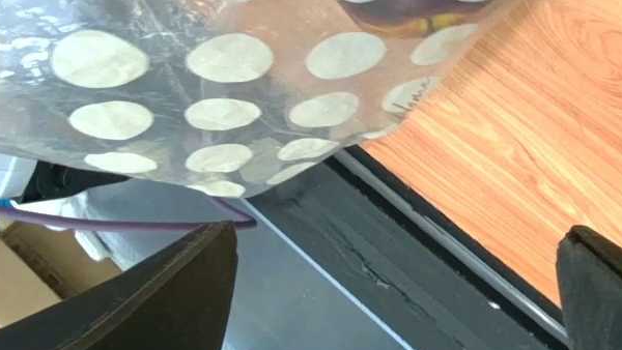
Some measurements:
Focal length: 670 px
The range from the camera to the spot at pixel 467,25 is 23.9 cm.
Relative to the camera, the spot at pixel 471,316 sits at a depth of 45.1 cm.
Out of the spot at pixel 612,8 and the spot at pixel 181,207, closest to the camera is the spot at pixel 612,8.
From the lens, the spot at pixel 241,211 is about 61.1 cm away.
